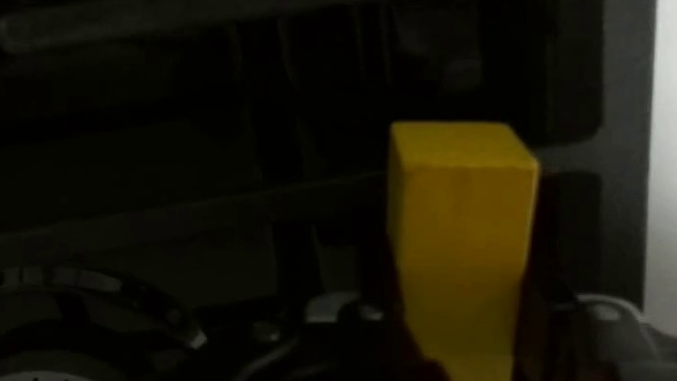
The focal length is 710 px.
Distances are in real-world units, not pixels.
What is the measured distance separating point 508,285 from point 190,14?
93 millimetres

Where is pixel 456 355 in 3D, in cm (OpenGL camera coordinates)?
(2.6, -3.7, -15.9)

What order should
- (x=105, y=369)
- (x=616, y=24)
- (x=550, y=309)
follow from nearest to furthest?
(x=550, y=309) → (x=616, y=24) → (x=105, y=369)

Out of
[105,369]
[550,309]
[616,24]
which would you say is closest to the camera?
[550,309]

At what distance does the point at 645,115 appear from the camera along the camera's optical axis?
0.604 feet

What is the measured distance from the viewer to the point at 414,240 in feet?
0.489

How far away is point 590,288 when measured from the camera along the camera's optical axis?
0.202 meters

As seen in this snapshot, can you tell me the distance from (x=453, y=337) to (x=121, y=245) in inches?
3.53

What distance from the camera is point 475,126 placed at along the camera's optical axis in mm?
169

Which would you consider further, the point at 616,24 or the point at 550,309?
the point at 616,24

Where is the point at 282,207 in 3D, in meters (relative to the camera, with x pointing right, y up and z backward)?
(-0.015, -0.005, -0.187)

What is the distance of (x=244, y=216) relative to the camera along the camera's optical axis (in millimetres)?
187

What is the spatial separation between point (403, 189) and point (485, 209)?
18 millimetres

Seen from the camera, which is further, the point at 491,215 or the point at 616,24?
the point at 616,24

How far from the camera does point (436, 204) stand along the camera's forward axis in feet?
0.481

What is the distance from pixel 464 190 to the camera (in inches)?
5.74

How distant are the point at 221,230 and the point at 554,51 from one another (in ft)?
0.316

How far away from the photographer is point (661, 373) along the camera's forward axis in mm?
102

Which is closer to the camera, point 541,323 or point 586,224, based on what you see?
point 541,323

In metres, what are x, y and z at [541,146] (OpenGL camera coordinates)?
(0.052, 0.011, -0.186)

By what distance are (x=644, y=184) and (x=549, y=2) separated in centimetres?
5.6

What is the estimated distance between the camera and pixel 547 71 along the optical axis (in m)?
0.180

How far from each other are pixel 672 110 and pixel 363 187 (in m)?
0.127
